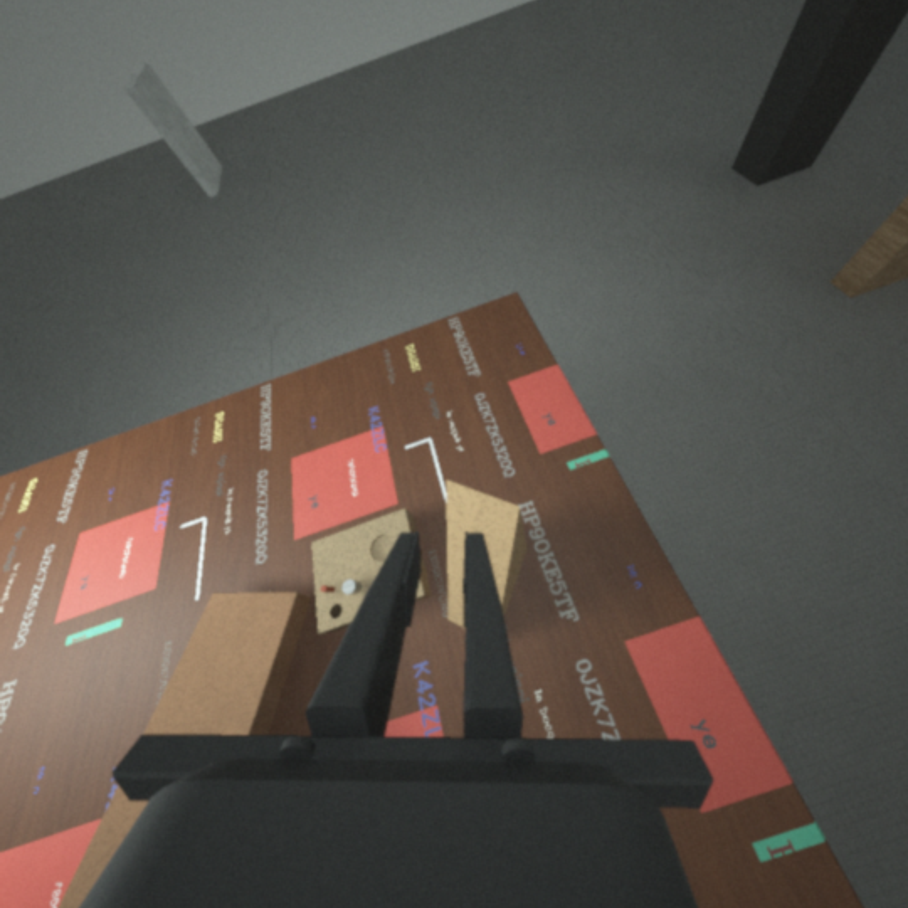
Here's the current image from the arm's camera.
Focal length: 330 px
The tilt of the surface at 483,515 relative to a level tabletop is 62 degrees.
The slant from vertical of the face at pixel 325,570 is 90 degrees.
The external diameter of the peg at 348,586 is 11 millimetres.
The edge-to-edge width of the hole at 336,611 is 11 millimetres.
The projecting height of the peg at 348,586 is 12 millimetres.
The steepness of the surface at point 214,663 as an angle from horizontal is 13 degrees.
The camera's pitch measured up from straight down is 27 degrees.
